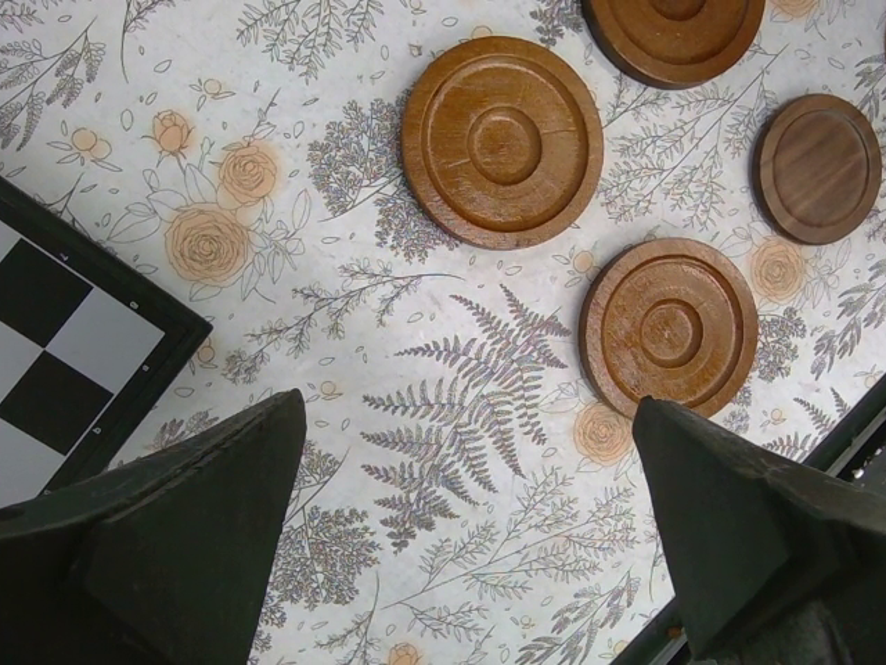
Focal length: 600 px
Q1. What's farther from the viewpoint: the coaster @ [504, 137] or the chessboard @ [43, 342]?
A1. The coaster

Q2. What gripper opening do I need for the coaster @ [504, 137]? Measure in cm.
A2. 10.7 centimetres

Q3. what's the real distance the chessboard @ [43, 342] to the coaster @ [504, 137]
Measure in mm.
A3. 240 millimetres

